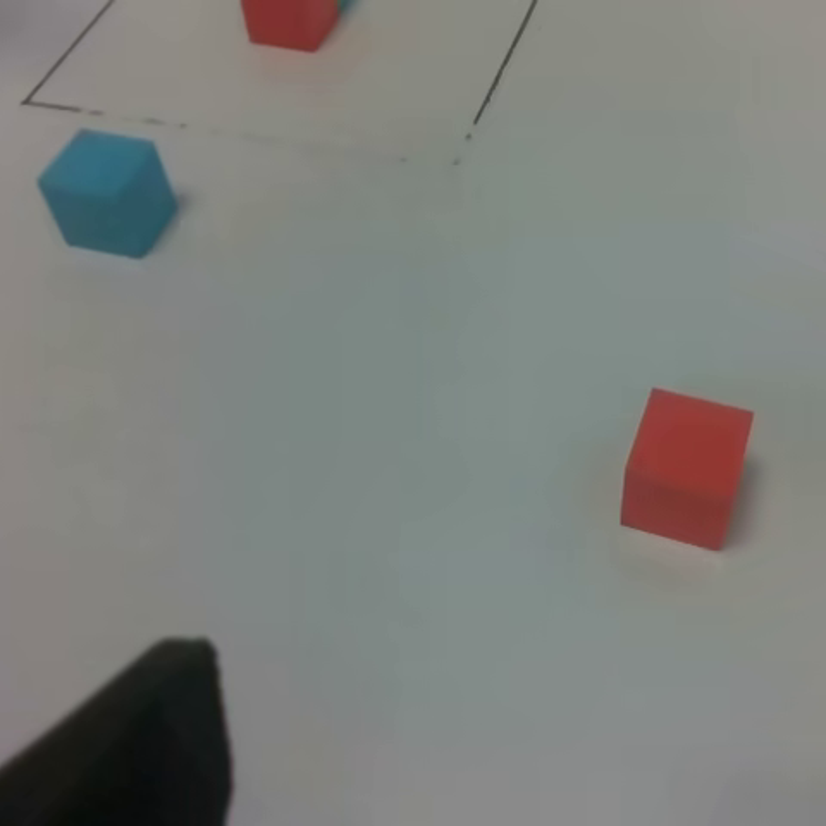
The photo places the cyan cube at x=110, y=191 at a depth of 46 cm.
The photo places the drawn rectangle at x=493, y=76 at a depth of 58 cm.
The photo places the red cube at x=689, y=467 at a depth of 37 cm.
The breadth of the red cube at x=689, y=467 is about 4 cm.
